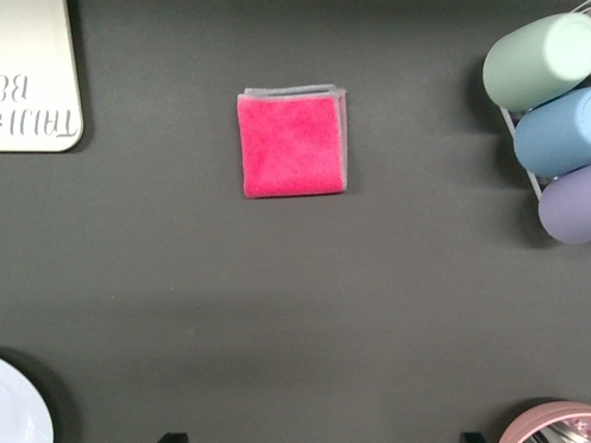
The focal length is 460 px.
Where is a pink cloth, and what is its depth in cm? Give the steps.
Pixel: (293, 130)
Edge pixels: (290, 88), (296, 195)
Span in pixels = sqrt((296 - 290)**2 + (195 - 88)**2) = 107 px
Real span ~ 12.2 cm
Depth = focal length * real span / span in pixels = 460 * 12.2 / 107 = 52.4 cm
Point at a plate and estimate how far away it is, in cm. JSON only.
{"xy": [7, 432], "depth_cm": 63.5}
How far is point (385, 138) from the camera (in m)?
0.54
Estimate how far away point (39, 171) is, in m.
0.56
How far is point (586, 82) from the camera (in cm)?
48.1
